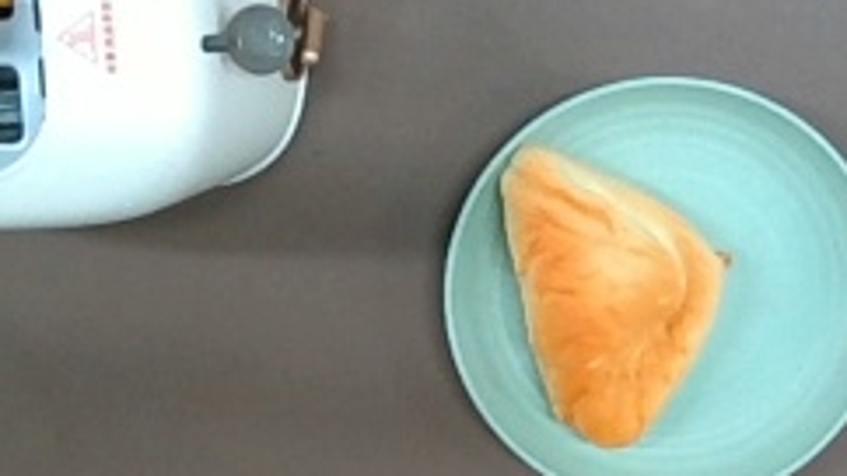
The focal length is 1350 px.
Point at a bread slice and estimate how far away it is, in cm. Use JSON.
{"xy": [621, 285], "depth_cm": 57.4}
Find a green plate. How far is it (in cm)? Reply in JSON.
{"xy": [792, 355], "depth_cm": 61.7}
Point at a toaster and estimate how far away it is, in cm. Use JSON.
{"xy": [131, 50], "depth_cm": 44.6}
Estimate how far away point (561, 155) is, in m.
0.588
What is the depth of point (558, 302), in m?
0.579
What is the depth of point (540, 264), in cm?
57.7
